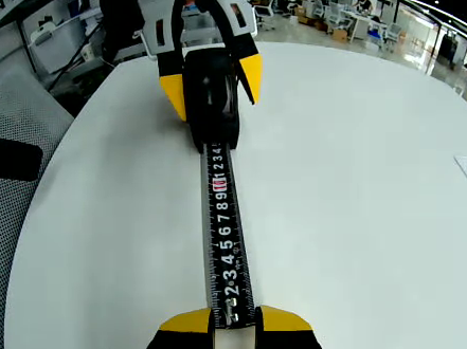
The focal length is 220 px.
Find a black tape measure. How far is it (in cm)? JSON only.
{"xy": [229, 272], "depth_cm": 12.9}
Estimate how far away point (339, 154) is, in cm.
20.4
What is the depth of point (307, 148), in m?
0.209
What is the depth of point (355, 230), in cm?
15.7
